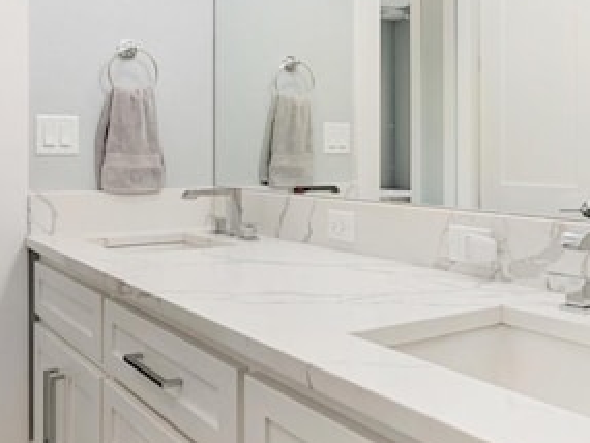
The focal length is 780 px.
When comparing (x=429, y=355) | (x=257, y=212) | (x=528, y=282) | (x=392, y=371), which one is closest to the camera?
(x=392, y=371)

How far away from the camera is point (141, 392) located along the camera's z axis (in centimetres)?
145

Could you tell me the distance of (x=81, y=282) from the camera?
1772 millimetres

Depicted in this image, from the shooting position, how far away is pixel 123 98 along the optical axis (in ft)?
7.44

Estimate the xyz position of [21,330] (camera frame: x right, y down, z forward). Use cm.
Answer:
(-71, 28, 221)

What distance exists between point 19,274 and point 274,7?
1.00 metres

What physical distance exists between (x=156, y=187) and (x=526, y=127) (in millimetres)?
1242

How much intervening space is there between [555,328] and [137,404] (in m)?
0.76

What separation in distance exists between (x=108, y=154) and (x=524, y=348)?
1.44 metres

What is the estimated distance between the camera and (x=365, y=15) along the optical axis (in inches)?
74.7

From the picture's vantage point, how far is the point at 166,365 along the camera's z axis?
52.8 inches

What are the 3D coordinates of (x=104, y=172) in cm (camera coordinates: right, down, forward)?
(-52, -14, 226)

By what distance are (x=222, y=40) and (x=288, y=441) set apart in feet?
5.51

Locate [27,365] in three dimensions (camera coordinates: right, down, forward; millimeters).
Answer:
(-695, 373, 2228)

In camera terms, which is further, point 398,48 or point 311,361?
point 398,48

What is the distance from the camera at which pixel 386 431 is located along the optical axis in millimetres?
802

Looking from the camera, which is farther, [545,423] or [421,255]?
[421,255]

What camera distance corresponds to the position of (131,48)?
2310 mm

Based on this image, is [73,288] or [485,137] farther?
[73,288]

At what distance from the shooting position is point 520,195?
1434 millimetres

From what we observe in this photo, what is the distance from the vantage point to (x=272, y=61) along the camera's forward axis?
2.28m

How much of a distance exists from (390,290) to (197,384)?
36cm

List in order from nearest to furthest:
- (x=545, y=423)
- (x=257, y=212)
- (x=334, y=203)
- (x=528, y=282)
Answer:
(x=545, y=423) → (x=528, y=282) → (x=334, y=203) → (x=257, y=212)
